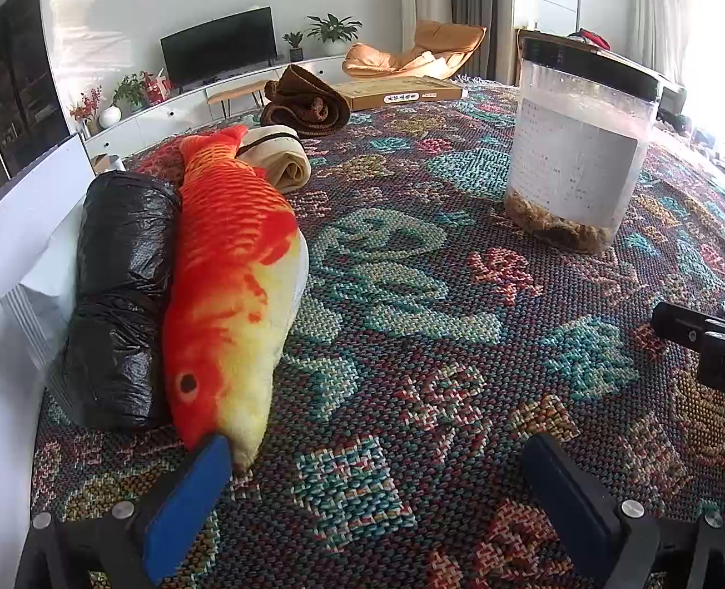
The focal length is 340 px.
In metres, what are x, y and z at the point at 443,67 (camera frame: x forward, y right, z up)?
(1.615, 0.436, 1.315)

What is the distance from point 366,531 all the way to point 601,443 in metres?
0.094

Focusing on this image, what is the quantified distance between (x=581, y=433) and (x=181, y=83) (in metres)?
3.053

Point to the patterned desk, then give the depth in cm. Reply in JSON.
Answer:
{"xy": [427, 355], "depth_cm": 13.6}

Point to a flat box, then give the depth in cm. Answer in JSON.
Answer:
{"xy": [399, 94], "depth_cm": 41.4}

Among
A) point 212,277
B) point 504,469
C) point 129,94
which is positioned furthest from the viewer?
point 129,94

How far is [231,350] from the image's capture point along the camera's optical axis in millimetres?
111

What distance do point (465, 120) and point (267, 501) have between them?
399 millimetres

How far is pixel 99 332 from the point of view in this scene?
9.9 cm

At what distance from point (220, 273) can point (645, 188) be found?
38.1 centimetres

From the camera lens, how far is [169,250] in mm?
130

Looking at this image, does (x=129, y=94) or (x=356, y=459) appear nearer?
(x=356, y=459)

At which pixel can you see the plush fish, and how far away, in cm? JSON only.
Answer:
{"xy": [232, 294], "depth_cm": 12.1}

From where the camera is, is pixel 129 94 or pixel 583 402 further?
pixel 129 94

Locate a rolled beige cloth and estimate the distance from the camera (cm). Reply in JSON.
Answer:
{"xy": [282, 158], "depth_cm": 21.9}

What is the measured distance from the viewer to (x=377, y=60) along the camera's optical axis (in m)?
1.794

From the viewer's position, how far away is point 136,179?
11.9 cm

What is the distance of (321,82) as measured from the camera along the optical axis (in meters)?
0.301

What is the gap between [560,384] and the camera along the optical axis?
12.0cm

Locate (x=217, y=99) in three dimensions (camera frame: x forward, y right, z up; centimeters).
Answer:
(203.7, -104.7, 143.5)

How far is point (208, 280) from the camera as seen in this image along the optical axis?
0.405ft
